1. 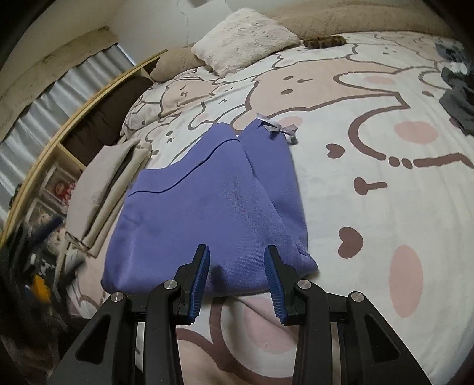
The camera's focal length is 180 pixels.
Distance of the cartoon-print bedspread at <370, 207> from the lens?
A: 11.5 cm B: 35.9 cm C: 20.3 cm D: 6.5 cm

A

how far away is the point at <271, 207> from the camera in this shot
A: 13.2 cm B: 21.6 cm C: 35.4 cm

A

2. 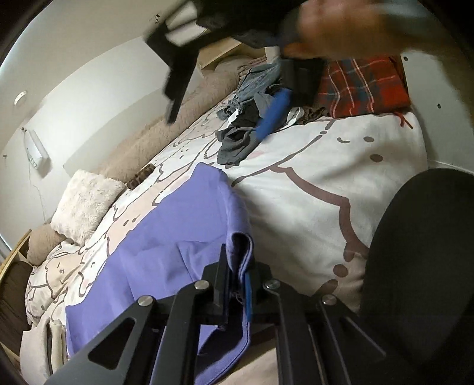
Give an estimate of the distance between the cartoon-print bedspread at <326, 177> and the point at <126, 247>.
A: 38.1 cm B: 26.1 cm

A

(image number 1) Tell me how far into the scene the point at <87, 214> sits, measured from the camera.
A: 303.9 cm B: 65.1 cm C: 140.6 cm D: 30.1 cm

D

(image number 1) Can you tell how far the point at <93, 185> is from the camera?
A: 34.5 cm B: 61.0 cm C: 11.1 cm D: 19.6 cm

A

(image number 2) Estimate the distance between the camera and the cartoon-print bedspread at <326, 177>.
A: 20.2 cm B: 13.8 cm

A

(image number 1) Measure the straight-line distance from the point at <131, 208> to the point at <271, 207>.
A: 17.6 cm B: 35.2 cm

A

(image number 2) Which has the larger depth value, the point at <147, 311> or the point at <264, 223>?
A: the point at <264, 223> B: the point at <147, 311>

A

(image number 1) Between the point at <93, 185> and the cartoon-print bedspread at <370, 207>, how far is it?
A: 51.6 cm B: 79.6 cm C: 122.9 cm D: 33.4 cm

A

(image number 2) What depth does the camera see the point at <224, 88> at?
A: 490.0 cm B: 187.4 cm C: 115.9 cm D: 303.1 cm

C

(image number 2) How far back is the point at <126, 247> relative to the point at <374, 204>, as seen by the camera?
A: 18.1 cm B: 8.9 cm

A

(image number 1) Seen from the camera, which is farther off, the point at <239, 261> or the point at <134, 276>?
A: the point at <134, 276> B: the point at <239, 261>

A

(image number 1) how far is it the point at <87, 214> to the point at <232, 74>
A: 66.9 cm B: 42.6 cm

A

